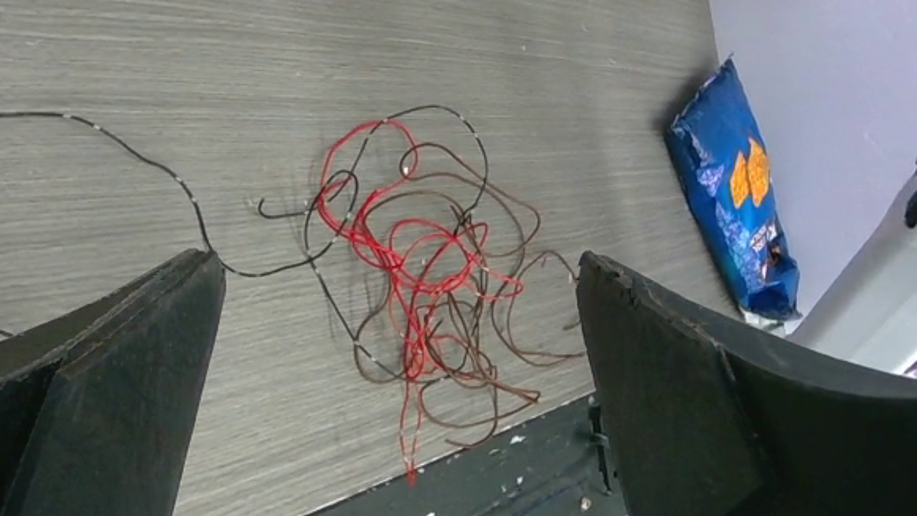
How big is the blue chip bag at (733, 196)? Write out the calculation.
Physical span ≈ 26.6 cm
Endpoints: (697, 93), (777, 318)
Span in pixels = √((777 − 697)² + (318 − 93)²) = 239 px
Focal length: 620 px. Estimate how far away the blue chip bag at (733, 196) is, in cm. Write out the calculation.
Depth = focal length × physical span / span in pixels = 620 × 26.6 / 239 = 69.0 cm
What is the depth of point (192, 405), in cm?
12.8
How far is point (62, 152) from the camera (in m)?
0.286
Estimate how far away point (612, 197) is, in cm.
56.6
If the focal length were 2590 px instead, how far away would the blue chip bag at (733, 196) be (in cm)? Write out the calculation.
Depth = focal length × physical span / span in pixels = 2590 × 26.6 / 239 = 288.3 cm
